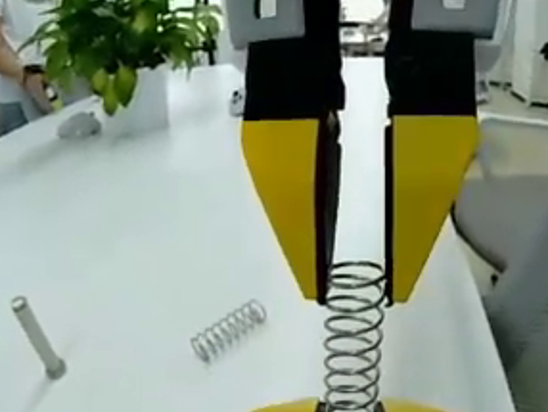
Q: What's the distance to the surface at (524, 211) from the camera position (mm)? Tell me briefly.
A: Seen from the camera, the surface at (524, 211) lies at a depth of 904 millimetres.
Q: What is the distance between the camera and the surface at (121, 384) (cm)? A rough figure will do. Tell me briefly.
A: The surface at (121, 384) has a depth from the camera of 22 centimetres.
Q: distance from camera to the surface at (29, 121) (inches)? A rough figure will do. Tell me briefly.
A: Relative to the camera, the surface at (29, 121) sits at a depth of 50 inches.
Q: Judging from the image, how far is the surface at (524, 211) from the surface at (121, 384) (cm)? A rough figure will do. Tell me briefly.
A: The Euclidean distance from the surface at (524, 211) to the surface at (121, 384) measures 101 centimetres.
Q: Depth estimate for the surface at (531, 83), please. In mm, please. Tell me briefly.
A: The surface at (531, 83) appears at a camera distance of 3649 millimetres.
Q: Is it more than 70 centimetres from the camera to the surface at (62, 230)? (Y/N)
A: N
